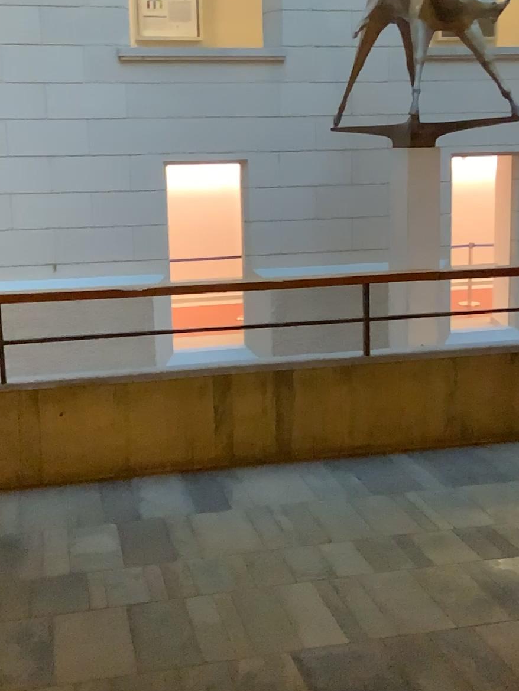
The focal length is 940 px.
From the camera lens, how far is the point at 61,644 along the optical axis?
305cm

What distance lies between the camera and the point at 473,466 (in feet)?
15.4

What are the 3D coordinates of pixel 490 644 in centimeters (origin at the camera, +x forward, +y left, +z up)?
(299, -72, -93)

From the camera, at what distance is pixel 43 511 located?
420 cm

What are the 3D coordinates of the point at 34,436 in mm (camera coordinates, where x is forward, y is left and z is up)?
(4535, 1076, -432)

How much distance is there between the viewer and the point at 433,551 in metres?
3.69

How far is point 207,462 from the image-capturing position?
15.6 ft

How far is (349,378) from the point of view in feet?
16.1

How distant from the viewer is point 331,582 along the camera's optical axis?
11.3ft

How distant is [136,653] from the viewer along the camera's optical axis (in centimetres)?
299

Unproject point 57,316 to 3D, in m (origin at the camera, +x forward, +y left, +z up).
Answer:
(4.60, 0.99, 0.14)

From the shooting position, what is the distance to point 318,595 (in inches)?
132
